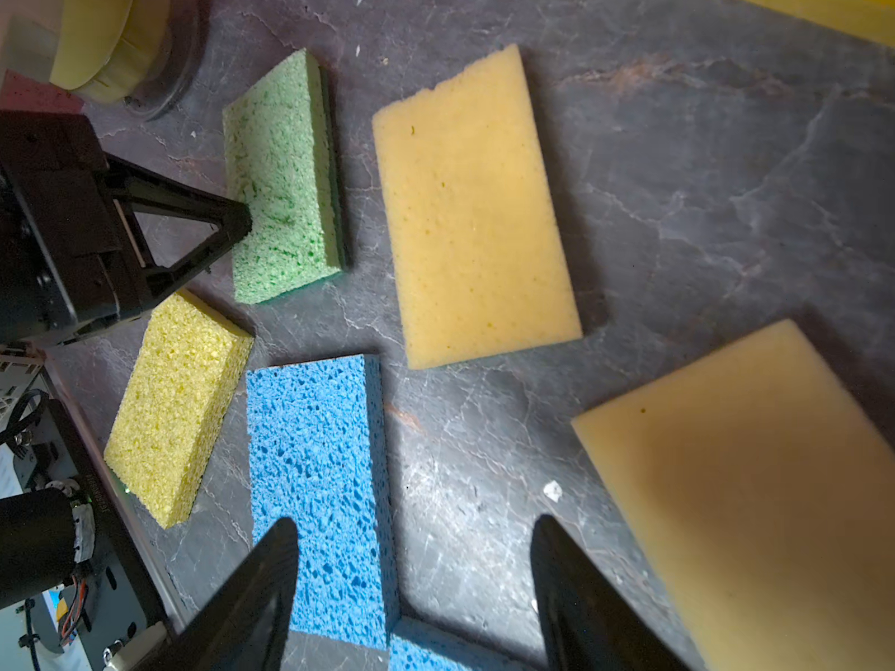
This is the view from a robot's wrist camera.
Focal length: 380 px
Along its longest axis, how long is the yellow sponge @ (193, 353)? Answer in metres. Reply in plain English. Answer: Around 0.122 metres long.
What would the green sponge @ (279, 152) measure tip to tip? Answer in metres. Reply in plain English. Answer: It measures roughly 0.118 metres.
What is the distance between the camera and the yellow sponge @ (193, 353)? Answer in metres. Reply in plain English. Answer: Depth: 0.226 metres.
